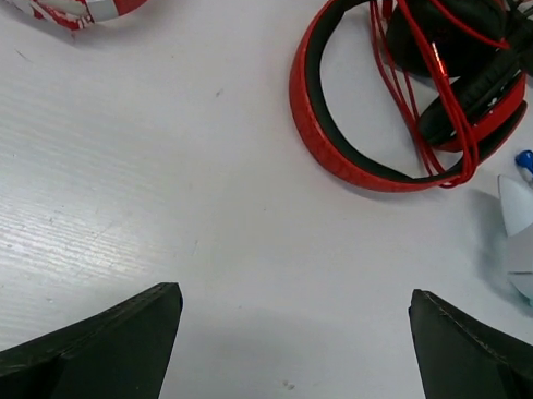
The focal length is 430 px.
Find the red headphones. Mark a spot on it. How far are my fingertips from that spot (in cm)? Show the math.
Where the fingertips would meet: pixel (292, 297), depth ~ 14.9 cm
Red headphones: pixel (446, 27), depth ~ 30.6 cm
Forward = object depth - fingertip depth = 30.6 - 14.9 = 15.7 cm
Right of the fingertips ~ 10.5 cm
Down from the fingertips ~ -17.6 cm
Distance = sqrt(forward**2 + right**2 + down**2) = sqrt(15.7**2 + 10.5**2 + (-17.6)**2) = 25.8 cm
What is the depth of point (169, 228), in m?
0.277
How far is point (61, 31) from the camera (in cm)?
25.9
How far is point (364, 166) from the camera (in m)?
0.302
